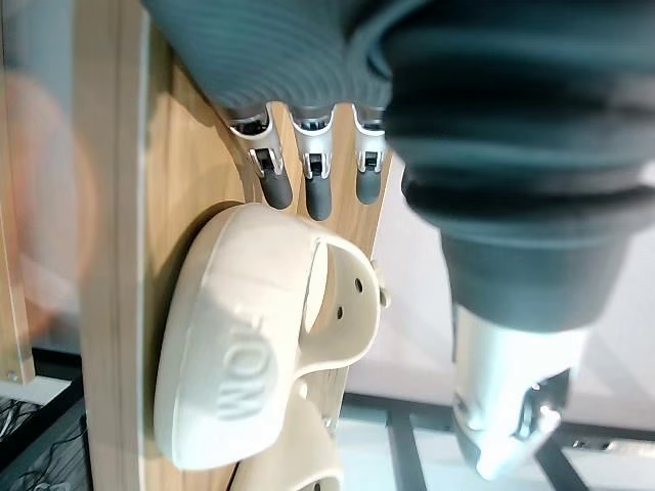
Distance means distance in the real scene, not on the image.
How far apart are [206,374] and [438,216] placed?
7.4 cm

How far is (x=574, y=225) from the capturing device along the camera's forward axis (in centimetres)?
4.4

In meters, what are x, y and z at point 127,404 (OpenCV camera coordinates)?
(-0.061, 0.045, 0.090)

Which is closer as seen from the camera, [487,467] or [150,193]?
[150,193]

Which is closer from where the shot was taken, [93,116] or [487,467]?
[93,116]

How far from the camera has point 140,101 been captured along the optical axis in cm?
6.1

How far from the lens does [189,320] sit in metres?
0.085

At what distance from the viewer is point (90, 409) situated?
0.091m

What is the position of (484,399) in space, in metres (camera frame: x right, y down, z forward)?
(0.037, 0.036, 0.075)

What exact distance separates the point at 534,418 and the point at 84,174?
12.3 cm

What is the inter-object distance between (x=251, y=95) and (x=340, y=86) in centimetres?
2.2

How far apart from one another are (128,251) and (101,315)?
2.2 cm

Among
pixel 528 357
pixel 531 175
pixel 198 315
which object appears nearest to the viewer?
pixel 531 175

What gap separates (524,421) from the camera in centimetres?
8.0

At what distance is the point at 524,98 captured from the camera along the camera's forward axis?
1.46 inches

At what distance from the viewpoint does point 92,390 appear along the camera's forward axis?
0.294 feet

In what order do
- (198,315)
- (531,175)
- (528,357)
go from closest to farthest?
(531,175) < (528,357) < (198,315)

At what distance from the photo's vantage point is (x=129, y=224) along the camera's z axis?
0.072m

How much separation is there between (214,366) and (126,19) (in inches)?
3.11

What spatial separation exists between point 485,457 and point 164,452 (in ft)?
0.321

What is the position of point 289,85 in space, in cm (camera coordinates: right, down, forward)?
(-0.9, -3.4, 6.3)

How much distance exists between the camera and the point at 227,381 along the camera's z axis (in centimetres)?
8.6
